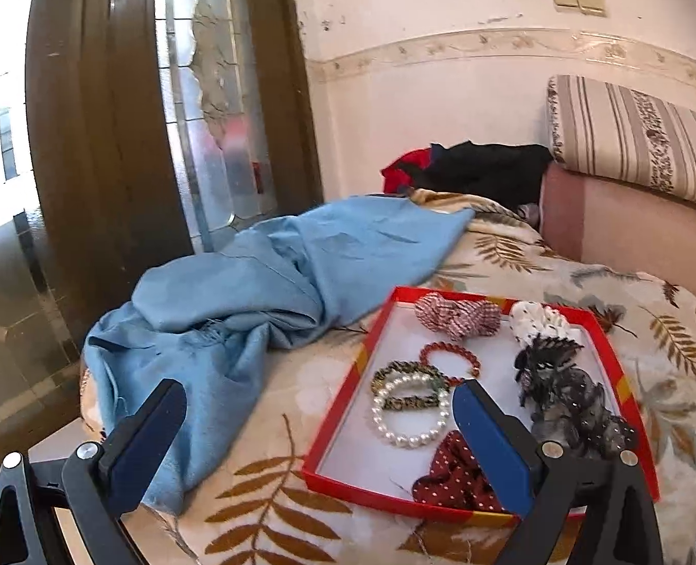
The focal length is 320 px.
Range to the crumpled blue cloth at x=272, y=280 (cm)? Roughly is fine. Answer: The crumpled blue cloth at x=272, y=280 is at a depth of 37 centimetres.
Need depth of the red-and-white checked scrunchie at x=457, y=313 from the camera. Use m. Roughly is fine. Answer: The range from the camera to the red-and-white checked scrunchie at x=457, y=313 is 0.31 metres.
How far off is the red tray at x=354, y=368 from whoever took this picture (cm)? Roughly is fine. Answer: The range from the camera to the red tray at x=354, y=368 is 26 centimetres.
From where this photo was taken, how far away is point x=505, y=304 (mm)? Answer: The depth of point x=505, y=304 is 348 millimetres.
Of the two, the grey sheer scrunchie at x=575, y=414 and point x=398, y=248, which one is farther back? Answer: Of the grey sheer scrunchie at x=575, y=414 and point x=398, y=248, the more remote from the camera is point x=398, y=248.
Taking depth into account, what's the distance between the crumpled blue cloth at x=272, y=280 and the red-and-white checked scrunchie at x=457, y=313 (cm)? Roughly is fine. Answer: A straight line from the crumpled blue cloth at x=272, y=280 to the red-and-white checked scrunchie at x=457, y=313 would be 21 centimetres long.
